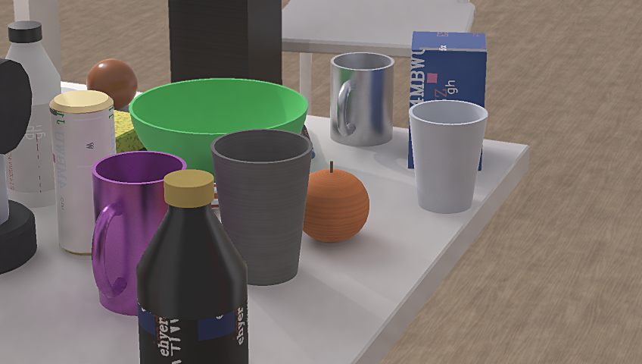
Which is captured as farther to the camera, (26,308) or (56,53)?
(56,53)

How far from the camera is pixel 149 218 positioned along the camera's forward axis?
42.34 inches

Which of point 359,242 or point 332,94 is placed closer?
point 359,242

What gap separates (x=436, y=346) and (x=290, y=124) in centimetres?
144.3

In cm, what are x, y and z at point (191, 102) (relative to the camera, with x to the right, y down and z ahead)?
(-13.3, -8.2, 146.0)

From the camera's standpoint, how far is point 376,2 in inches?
131.51

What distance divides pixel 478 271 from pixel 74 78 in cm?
176.5

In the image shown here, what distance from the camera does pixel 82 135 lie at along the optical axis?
1166mm

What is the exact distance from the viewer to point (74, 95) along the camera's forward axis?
1188 mm

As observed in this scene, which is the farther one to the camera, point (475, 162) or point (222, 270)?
point (475, 162)

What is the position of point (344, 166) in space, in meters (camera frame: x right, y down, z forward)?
(0.023, -0.016, 1.414)

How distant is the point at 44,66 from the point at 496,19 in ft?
12.642

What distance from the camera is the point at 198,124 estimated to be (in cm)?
145.8

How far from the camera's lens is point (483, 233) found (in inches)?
126.80

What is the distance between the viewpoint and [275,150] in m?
1.181

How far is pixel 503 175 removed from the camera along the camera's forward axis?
1394 millimetres

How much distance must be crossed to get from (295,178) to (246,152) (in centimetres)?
7.4
